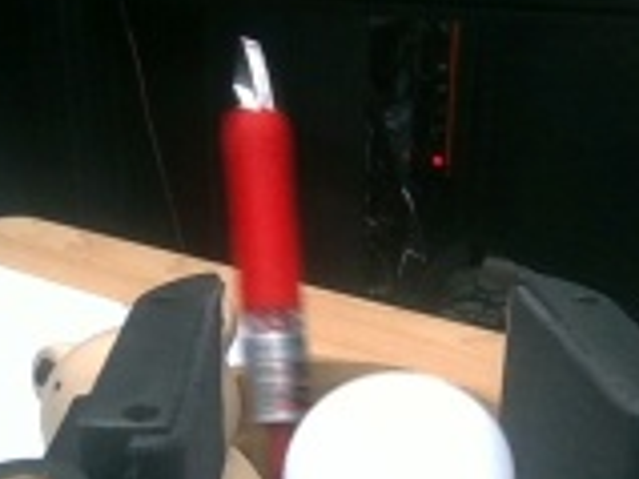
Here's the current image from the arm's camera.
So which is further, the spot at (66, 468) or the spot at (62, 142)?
Probably the spot at (62, 142).
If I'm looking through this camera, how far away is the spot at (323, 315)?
Somewhere near 41 cm.
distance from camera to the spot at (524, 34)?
It's 183 cm away.
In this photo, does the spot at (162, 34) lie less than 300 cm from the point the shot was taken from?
yes
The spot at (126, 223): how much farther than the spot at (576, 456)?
136 cm farther.
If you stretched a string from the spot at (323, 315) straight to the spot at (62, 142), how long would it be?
105 cm or so.
